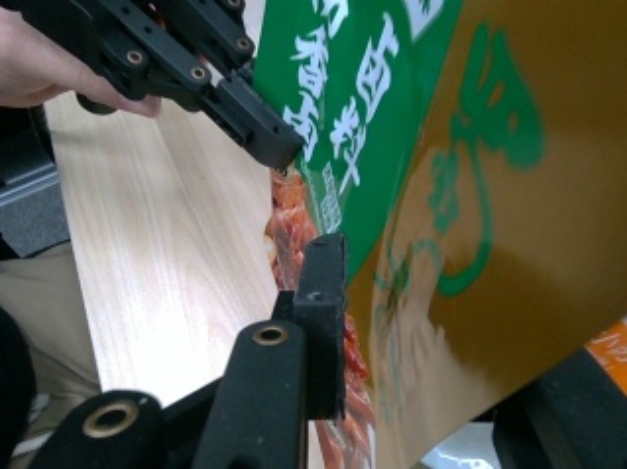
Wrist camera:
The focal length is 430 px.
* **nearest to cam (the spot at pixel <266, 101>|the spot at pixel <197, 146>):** spot at pixel <266, 101>
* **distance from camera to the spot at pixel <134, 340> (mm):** 255
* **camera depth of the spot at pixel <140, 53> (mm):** 159
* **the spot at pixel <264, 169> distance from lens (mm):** 306
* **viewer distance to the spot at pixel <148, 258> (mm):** 283
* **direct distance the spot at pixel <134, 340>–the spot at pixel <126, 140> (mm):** 167
